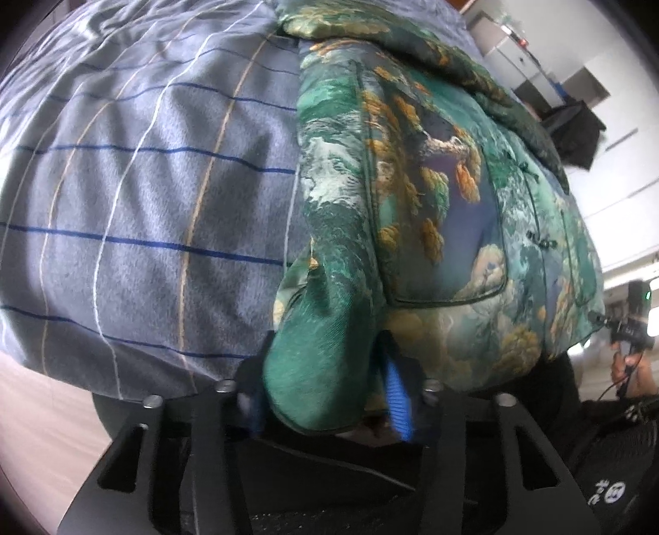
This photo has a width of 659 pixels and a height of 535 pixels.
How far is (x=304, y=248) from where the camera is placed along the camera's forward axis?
0.384 ft

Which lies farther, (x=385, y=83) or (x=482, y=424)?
(x=385, y=83)

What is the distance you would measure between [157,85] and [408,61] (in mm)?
248

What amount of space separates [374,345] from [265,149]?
4.59 inches

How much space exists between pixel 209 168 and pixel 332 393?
0.117 m

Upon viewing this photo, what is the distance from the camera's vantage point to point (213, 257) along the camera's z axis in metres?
0.110

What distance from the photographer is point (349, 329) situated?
85mm

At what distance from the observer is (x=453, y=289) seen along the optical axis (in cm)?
14.1

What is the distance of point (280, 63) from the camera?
15.3 centimetres

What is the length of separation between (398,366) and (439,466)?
4.5cm

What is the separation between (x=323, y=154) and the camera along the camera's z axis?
112 millimetres

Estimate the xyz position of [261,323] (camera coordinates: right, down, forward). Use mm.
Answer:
(-31, 25, 116)

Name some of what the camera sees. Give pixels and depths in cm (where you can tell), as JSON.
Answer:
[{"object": "green brocade jacket", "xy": [433, 185]}, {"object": "black handle", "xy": [625, 333]}, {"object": "grey-blue checked bed cover", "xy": [144, 185], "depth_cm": 10.0}]

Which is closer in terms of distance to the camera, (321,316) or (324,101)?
(321,316)

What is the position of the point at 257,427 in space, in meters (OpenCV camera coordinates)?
(-0.022, 0.049, 0.066)

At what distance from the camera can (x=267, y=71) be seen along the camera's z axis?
145 millimetres

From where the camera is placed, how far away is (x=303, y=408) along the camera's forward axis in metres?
0.079

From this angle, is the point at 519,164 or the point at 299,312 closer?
the point at 299,312
